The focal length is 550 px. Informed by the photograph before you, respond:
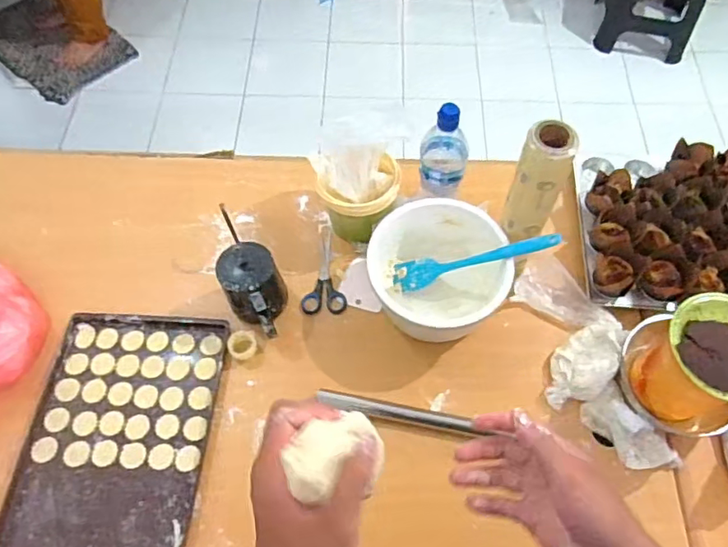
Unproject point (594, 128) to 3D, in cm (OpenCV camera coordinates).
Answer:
(94.0, -58.9, 216.5)

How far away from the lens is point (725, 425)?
2.418 feet

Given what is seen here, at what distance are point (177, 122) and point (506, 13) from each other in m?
1.42

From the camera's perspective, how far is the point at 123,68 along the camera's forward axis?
2234mm

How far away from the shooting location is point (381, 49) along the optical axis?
2265 millimetres

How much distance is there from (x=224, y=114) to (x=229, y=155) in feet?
3.86

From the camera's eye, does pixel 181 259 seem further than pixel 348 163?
Yes

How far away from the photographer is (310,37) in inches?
90.34

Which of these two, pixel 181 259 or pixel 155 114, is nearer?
pixel 181 259

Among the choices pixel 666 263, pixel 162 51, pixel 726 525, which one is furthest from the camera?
pixel 162 51

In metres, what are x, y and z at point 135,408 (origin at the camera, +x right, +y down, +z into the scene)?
(-0.326, 0.193, 0.816)

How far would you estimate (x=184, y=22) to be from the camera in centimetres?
238.8

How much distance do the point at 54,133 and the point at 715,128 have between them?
249.7 centimetres

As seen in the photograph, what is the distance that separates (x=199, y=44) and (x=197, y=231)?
65.43 inches

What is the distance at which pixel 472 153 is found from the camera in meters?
2.10

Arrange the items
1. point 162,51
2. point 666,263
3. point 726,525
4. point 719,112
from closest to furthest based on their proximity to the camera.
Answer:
point 726,525 → point 666,263 → point 719,112 → point 162,51

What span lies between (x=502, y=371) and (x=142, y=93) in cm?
193.6

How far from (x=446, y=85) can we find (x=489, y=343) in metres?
1.64

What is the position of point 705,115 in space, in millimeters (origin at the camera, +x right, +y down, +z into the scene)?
(1297, -599, 1986)

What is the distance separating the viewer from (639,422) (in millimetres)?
750

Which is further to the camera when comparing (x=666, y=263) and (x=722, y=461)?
(x=666, y=263)

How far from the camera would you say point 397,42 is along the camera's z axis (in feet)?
7.45

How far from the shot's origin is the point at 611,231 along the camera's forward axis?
892 millimetres
